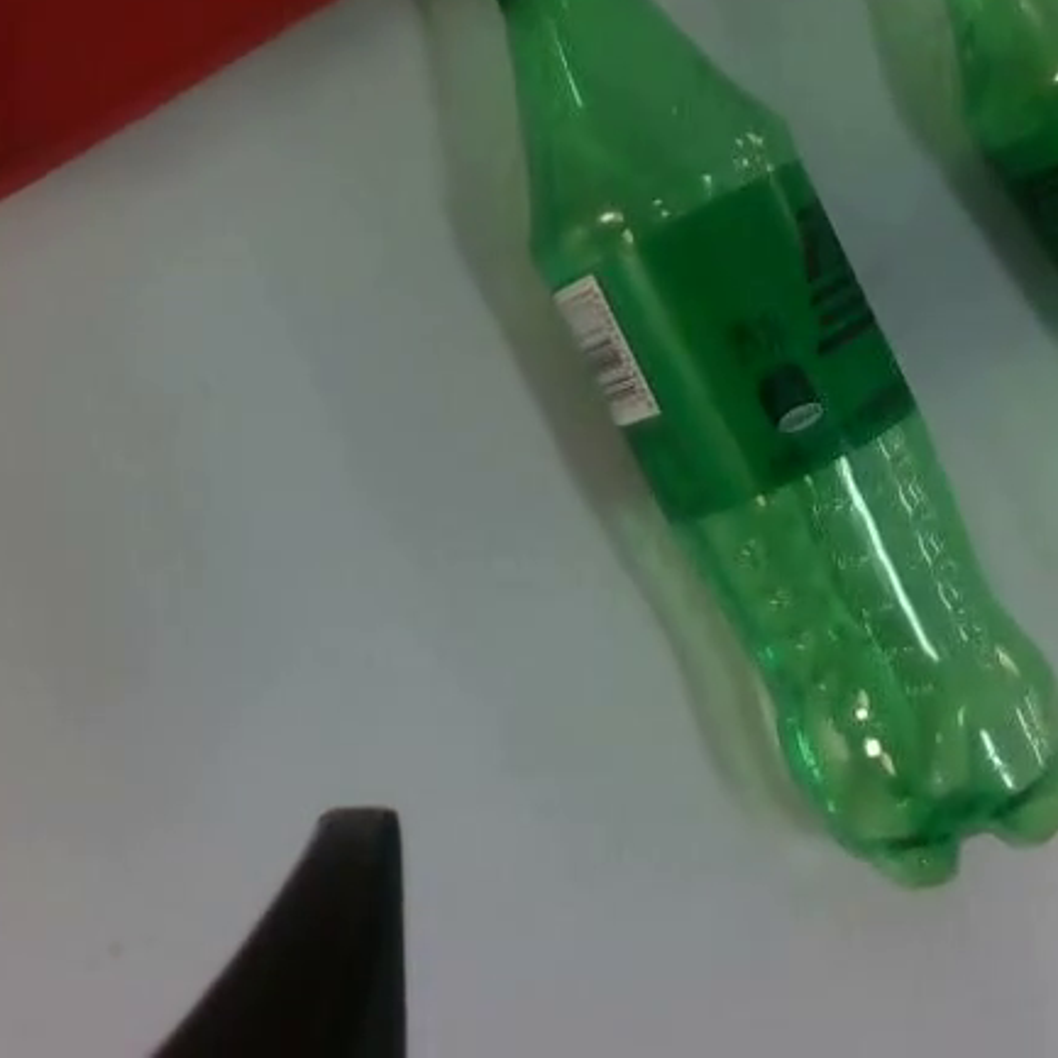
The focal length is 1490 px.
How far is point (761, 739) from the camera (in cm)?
36.8
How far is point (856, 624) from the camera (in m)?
0.329
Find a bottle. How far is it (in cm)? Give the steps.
Pixel: (685, 245)
Edge pixels: (623, 431), (868, 311)
Span in the image = sqrt((868 - 623)^2 + (431 - 311)^2) = 273 px
Real span ≈ 5.7 cm
Distance from the camera = focal length * real span / span in the image = 1490 * 5.7 / 273 = 31.1 cm
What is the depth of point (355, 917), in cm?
9.6
